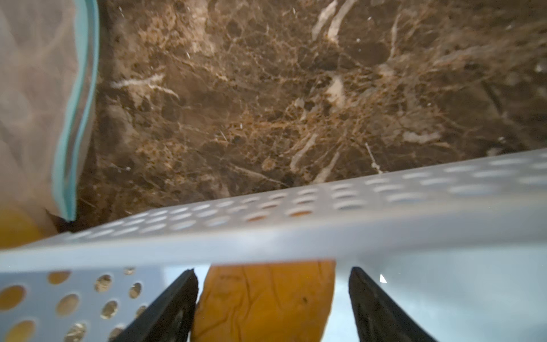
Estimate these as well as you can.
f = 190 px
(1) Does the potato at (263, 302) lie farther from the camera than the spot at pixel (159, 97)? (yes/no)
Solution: No.
